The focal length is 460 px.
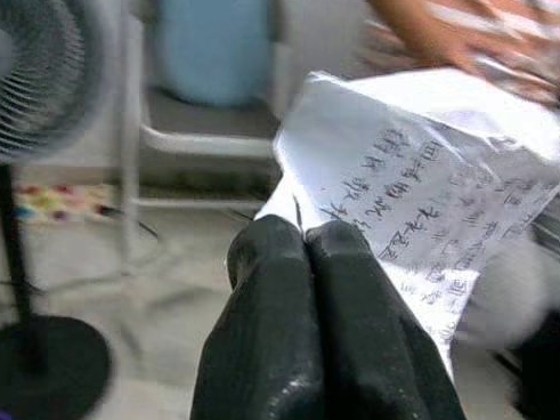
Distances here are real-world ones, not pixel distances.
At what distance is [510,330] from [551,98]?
0.409 metres

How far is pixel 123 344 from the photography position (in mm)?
983

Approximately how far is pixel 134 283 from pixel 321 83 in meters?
1.112

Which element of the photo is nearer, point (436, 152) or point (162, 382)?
point (436, 152)

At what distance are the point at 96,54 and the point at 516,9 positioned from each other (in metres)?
0.588

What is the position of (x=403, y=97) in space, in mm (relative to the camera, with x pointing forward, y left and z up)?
(113, -29, 27)

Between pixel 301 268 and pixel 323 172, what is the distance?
49 mm

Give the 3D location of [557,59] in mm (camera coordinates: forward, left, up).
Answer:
(752, -439, 238)

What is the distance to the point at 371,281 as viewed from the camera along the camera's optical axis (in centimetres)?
7.2

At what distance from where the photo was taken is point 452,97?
0.119 metres

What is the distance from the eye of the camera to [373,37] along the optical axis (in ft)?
2.594

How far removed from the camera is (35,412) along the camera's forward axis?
0.814 m

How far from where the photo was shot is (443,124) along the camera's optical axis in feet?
0.364

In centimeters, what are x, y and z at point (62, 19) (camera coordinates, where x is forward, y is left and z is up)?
(51.2, 24.3, 21.2)

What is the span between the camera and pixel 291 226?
10.1cm

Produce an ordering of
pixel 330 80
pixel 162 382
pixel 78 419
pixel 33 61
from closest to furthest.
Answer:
pixel 330 80
pixel 33 61
pixel 78 419
pixel 162 382

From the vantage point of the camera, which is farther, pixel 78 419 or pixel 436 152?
pixel 78 419

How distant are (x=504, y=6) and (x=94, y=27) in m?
0.569

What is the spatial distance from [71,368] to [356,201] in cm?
93.3

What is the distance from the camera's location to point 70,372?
883mm

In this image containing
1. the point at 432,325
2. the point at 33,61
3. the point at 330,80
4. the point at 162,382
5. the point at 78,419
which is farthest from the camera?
the point at 162,382

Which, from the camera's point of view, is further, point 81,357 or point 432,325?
point 81,357

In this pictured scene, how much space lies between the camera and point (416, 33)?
658 millimetres
